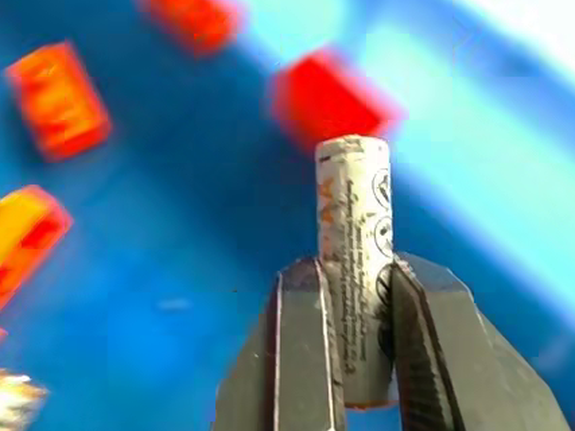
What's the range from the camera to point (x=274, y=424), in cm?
6.0 centimetres
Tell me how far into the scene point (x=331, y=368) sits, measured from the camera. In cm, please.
6.6 centimetres
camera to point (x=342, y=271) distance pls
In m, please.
0.092 metres
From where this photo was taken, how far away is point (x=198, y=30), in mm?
177 millimetres
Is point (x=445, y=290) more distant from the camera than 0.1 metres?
no
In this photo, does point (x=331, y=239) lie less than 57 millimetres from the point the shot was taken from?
no
